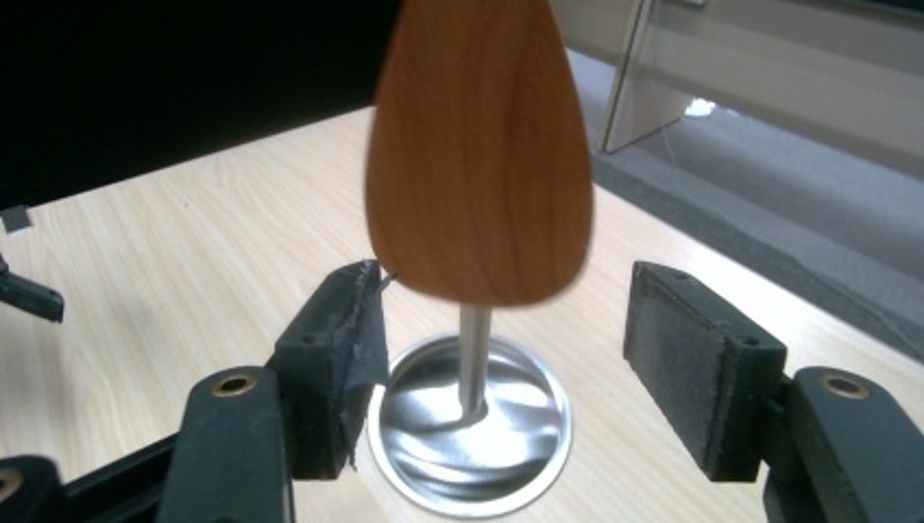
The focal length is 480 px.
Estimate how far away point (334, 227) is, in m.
0.496
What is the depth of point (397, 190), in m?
0.154
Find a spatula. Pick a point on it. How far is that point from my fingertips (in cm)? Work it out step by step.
Where the fingertips would meet: pixel (498, 288), depth ~ 11.2 cm
Spatula: pixel (480, 197), depth ~ 15.0 cm
Forward = object depth - fingertip depth = 15.0 - 11.2 = 3.8 cm
Right of the fingertips ~ -0.3 cm
Down from the fingertips ~ -2.7 cm
Straight-line distance = sqrt(forward**2 + right**2 + down**2) = sqrt(3.8**2 + (-0.3)**2 + (-2.7)**2) = 4.7 cm
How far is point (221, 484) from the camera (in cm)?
4.9
